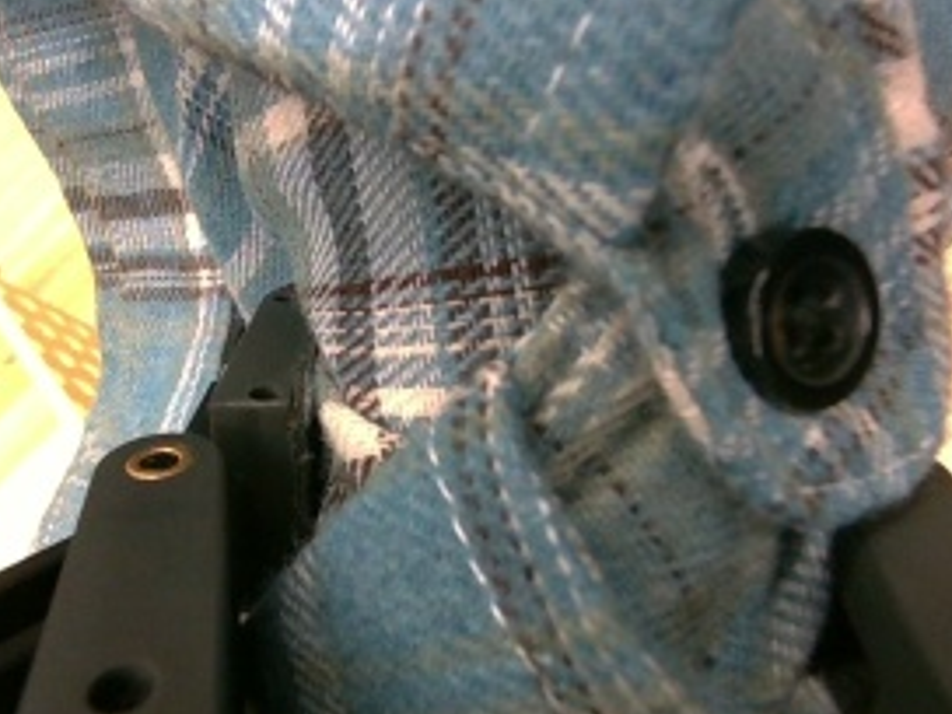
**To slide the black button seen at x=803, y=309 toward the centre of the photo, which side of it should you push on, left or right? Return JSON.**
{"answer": "right"}

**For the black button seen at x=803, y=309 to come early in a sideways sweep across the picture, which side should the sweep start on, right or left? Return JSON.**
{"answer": "right"}

